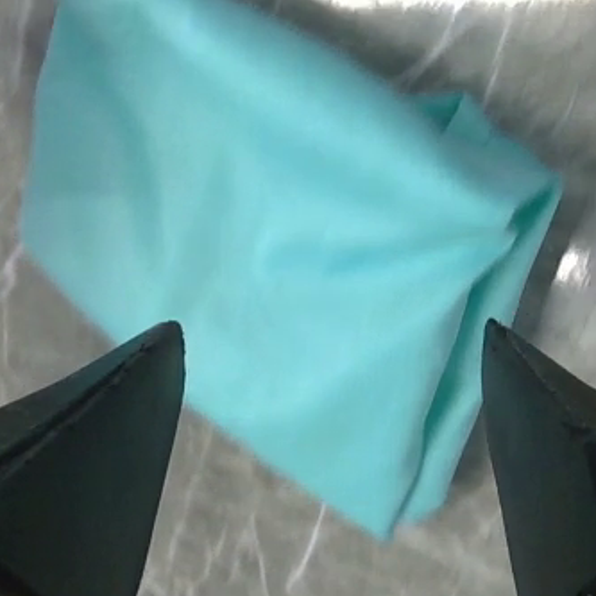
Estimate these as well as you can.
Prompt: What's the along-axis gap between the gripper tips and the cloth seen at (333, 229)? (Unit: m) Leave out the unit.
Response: 0.083

